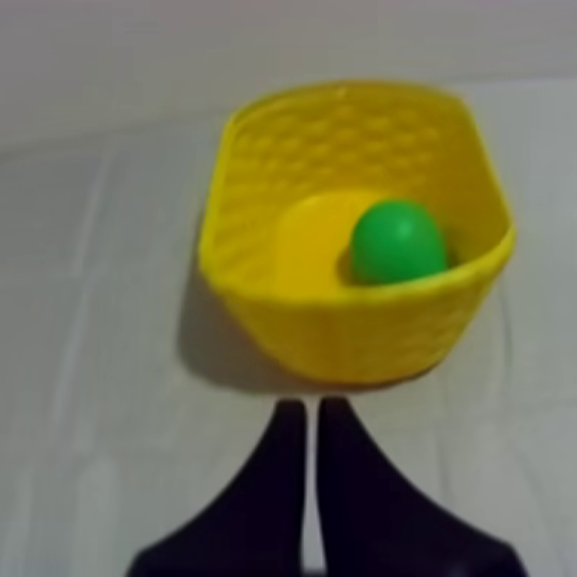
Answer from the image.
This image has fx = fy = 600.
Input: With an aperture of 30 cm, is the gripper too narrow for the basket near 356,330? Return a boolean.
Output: false
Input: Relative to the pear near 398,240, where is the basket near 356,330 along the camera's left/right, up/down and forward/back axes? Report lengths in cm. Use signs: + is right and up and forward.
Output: [-3.6, -5.8, -7.4]
